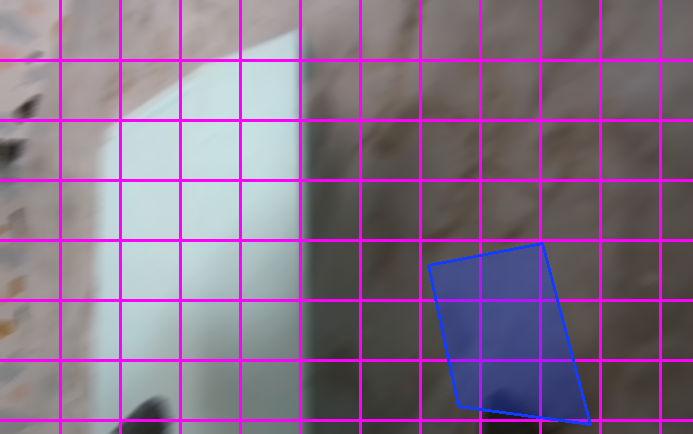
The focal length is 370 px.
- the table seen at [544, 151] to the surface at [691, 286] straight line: 1.5 in.
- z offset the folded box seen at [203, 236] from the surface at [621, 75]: 1.0 in.
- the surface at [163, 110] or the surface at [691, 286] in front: The surface at [691, 286].
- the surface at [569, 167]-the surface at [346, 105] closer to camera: The surface at [569, 167].
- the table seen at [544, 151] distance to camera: 3.8 in.
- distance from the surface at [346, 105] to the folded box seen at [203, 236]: 2.6 in.
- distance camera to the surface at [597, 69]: 3.5 in.
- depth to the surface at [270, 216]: 3.8 in.
